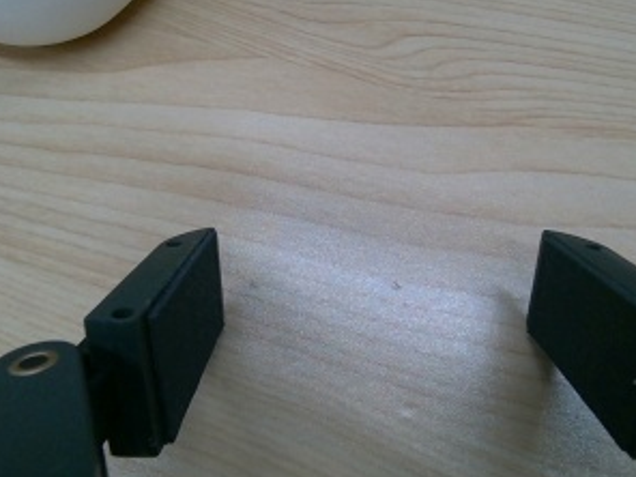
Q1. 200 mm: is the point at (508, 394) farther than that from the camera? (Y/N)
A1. N

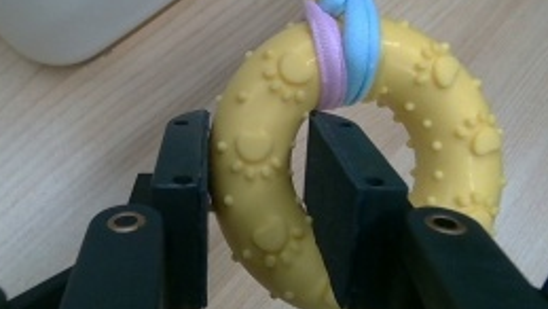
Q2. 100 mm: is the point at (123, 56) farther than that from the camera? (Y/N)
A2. Y

